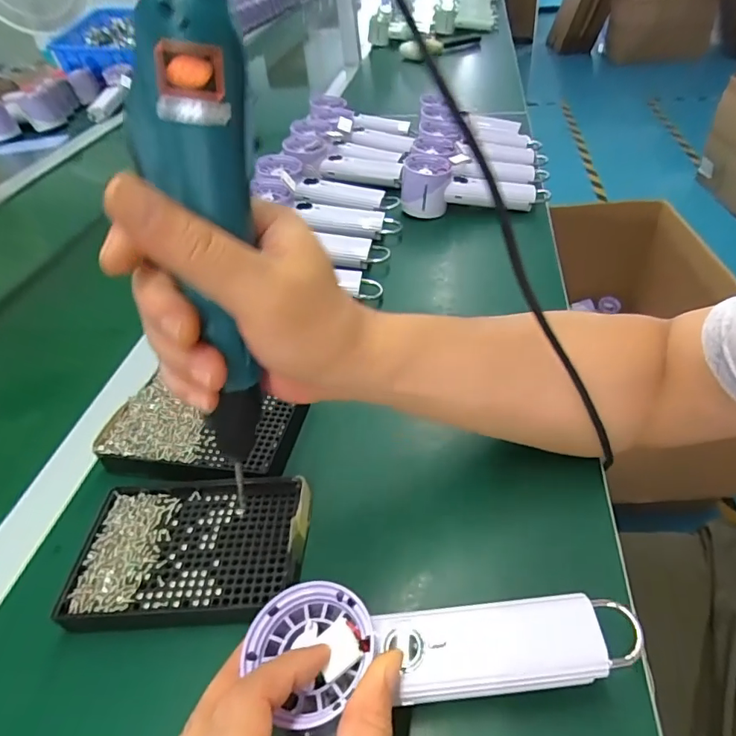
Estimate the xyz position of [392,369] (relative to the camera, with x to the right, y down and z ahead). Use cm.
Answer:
(1.5, 0.0, 25.7)

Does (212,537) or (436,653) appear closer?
(436,653)

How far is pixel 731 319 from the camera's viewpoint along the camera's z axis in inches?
10.52

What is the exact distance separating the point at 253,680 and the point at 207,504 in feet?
0.552

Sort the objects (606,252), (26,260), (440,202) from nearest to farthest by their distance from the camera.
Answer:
(440,202) < (26,260) < (606,252)

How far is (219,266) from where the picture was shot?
0.631 feet

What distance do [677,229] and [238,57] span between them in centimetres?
146.1

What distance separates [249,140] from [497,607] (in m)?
0.250

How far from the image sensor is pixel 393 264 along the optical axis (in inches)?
23.19

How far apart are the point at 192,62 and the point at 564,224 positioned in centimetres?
132.6

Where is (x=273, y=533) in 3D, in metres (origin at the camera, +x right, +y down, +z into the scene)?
(-0.061, 0.110, 0.330)

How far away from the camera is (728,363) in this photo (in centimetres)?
26.3

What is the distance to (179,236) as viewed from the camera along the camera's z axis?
0.608 ft

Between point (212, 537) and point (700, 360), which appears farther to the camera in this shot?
point (212, 537)

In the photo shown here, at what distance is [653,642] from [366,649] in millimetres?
284

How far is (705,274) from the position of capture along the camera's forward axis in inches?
53.43

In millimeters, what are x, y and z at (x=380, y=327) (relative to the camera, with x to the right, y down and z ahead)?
(8, -21, 246)

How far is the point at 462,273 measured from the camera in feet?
1.789

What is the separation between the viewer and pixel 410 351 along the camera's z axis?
0.263m

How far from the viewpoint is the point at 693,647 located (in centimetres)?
35.7

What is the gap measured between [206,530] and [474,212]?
504 mm

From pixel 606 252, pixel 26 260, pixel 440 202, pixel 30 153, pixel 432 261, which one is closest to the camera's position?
pixel 432 261

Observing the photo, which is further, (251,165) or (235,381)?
(235,381)
